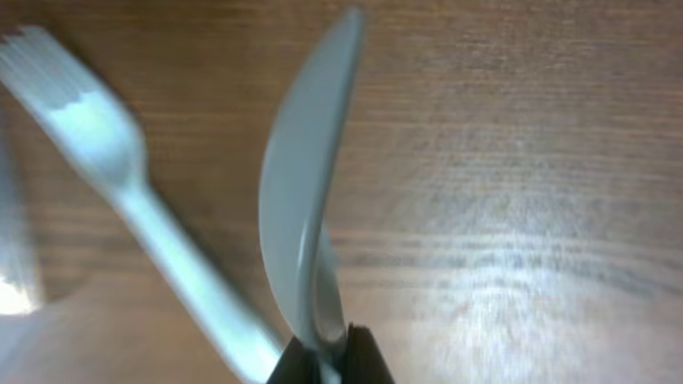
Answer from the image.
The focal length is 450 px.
Is it the point at (270, 49) or the point at (547, 276) that's farther from the camera? Tell me briefly.
Answer:
The point at (547, 276) is the more distant one.
Is it the point at (230, 337) or the point at (607, 88) that's farther from the camera? Tell me briefly.
Answer:
The point at (230, 337) is the more distant one.
Is it the point at (618, 185) or the point at (462, 27) that's farther from the camera? Tell me briefly.
Answer:
The point at (618, 185) is the more distant one.
Give me the depth of the point at (491, 316). I need it in millimeters. Tell me briefly.
Answer:
Somewhere near 193 millimetres.
